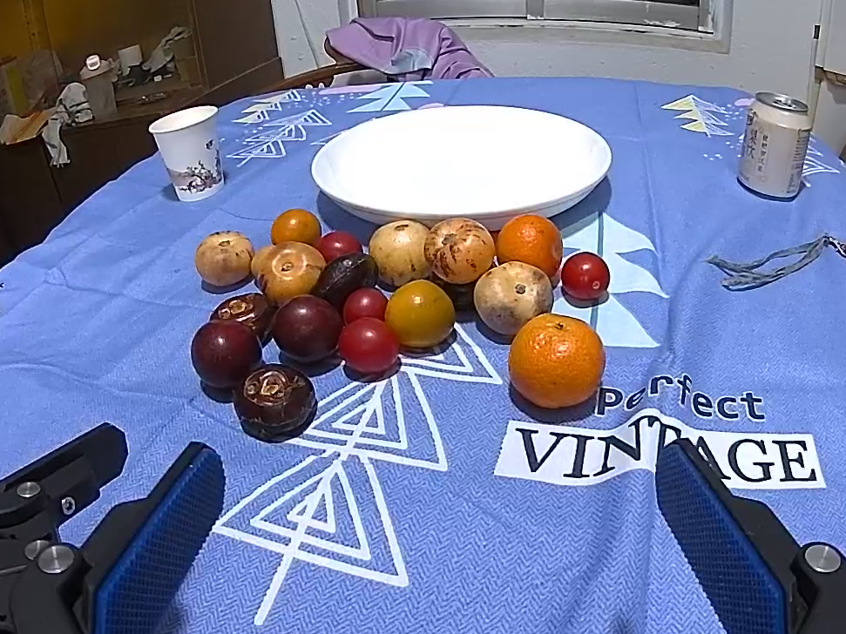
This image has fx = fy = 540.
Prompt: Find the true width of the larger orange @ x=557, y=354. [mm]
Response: Close to 45 mm.

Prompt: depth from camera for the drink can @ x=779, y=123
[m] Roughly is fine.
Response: Maybe 0.39 m.

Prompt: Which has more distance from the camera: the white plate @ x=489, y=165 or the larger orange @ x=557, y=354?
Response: The white plate, it's more distant.

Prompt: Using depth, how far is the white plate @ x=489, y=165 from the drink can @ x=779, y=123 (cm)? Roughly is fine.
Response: Estimated: 27 cm.

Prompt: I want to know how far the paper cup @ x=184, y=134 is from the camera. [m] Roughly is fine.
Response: Estimated at 0.46 m.

